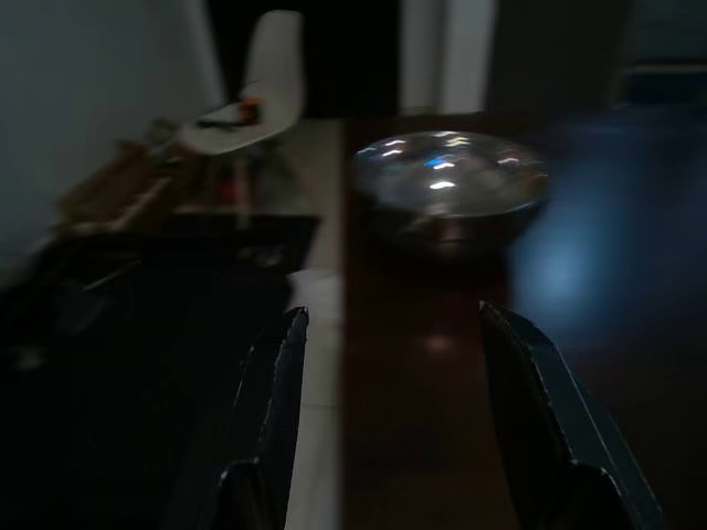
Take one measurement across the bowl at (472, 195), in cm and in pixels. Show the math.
Physical size ~ 14.2 cm
Opposite edges: (361, 195), (546, 195)
Apparent size = 546 - 361 = 185 px
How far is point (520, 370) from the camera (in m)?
0.081
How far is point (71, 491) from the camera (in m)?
0.854
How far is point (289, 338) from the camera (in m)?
0.090
